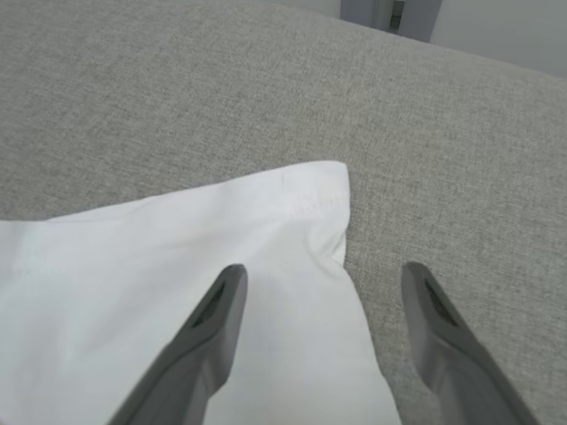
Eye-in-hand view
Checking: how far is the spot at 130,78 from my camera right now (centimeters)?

It's 17.2 cm away.

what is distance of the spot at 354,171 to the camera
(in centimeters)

14.6 cm, roughly.

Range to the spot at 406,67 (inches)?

I'd say 6.8 in.

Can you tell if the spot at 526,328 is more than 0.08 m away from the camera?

yep

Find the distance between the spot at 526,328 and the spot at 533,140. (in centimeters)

Roughly 8.2 cm.

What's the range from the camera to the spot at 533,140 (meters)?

It's roughly 0.152 m from the lens.

